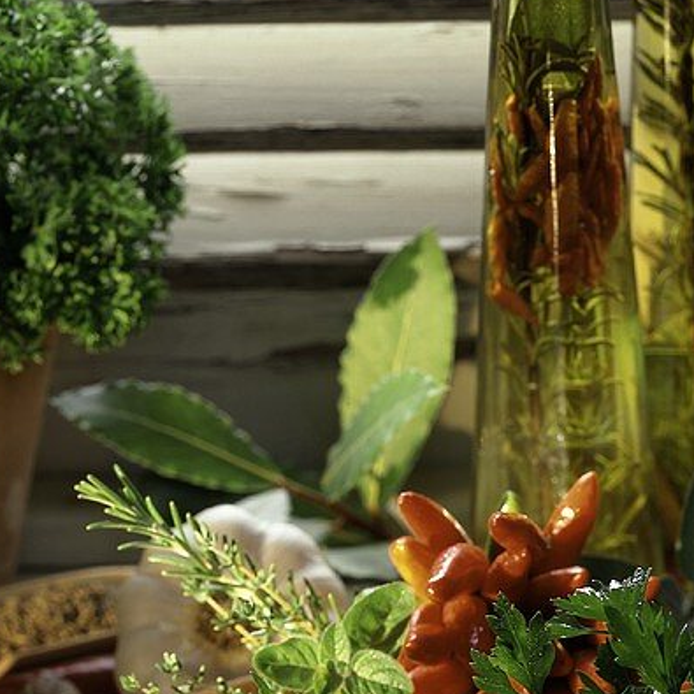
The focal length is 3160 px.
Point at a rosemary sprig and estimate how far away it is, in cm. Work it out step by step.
Pixel: (206, 566)
Edges: (79, 482), (317, 631)
Apparent size = √((317 - 79)² + (631 - 482)²) = 281 px
Physical size ≈ 8.0 cm
Depth = focal length · physical size / apparent size = 3160 · 8.0 / 281 = 90.0 cm
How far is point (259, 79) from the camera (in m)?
1.14
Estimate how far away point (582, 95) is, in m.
0.95
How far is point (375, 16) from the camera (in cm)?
112.0
